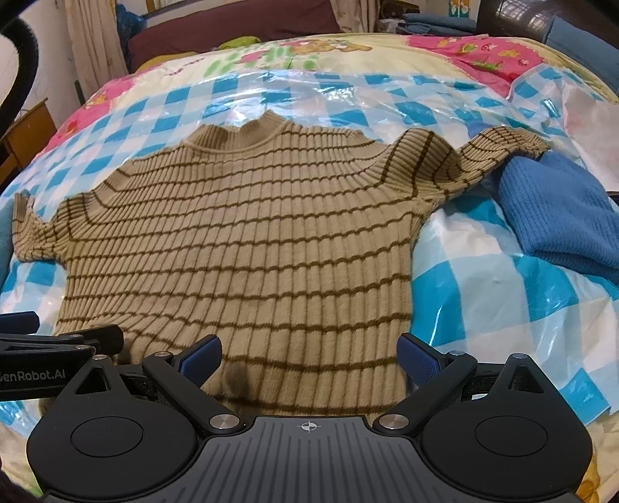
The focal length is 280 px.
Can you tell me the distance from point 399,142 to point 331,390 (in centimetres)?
22.2

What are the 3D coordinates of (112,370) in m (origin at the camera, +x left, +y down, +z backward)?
(0.060, 0.032, -0.068)

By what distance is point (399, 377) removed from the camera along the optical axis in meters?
0.153

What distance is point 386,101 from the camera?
39.4cm

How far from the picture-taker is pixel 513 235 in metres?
0.228

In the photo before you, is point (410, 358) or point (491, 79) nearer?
point (410, 358)

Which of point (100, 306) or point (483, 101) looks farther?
point (483, 101)

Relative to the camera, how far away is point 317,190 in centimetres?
27.2

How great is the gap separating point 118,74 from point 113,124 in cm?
192.0

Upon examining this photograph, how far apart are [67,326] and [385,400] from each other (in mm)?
290

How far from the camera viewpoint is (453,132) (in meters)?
0.348

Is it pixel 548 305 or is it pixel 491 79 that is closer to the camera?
pixel 548 305

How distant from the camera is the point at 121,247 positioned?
10.26 inches

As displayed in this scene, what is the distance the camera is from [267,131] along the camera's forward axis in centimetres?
33.5

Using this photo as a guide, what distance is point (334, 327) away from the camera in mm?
184

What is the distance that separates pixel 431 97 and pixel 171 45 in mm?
2158

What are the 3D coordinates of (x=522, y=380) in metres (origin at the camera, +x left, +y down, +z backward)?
(-0.069, 0.037, -0.069)
